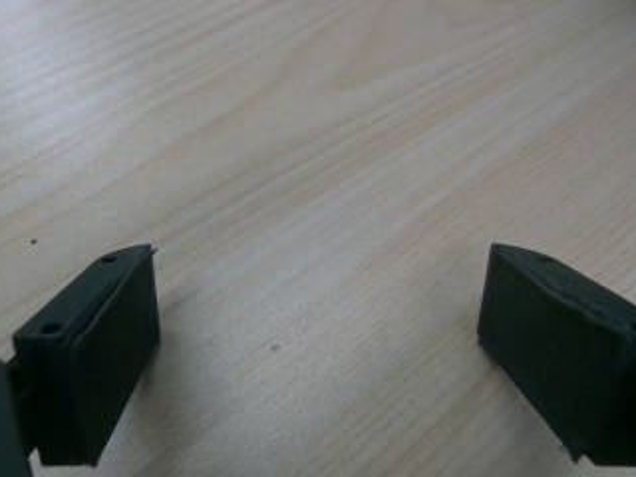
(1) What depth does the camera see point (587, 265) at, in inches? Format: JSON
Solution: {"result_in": 4.9}
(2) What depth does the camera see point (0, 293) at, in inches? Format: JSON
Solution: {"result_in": 4.2}
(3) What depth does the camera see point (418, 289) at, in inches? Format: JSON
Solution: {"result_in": 4.6}
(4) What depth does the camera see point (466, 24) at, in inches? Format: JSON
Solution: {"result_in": 6.8}
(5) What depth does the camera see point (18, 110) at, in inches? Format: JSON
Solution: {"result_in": 5.3}
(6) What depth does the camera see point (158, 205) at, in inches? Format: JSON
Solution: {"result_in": 4.8}
